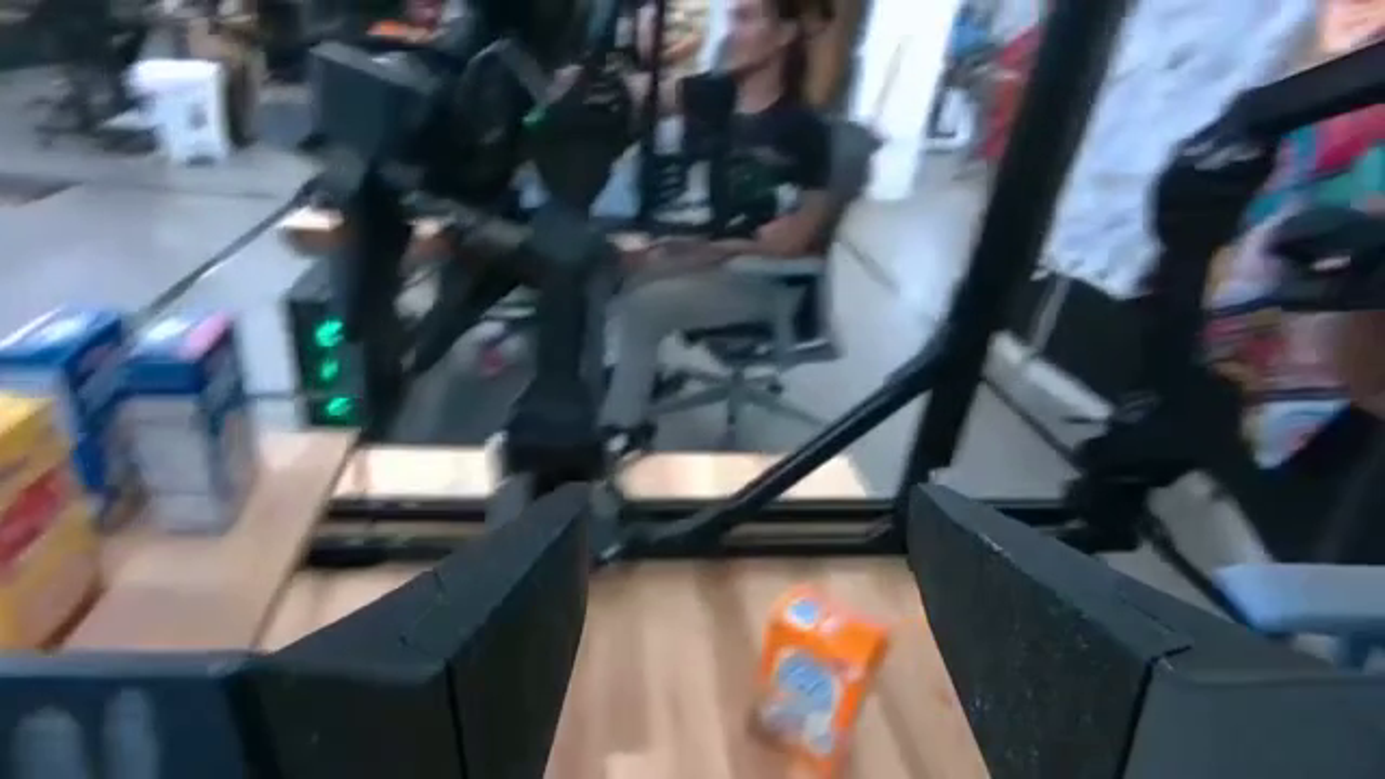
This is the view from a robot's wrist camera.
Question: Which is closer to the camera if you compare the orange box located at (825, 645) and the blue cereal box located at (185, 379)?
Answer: The blue cereal box

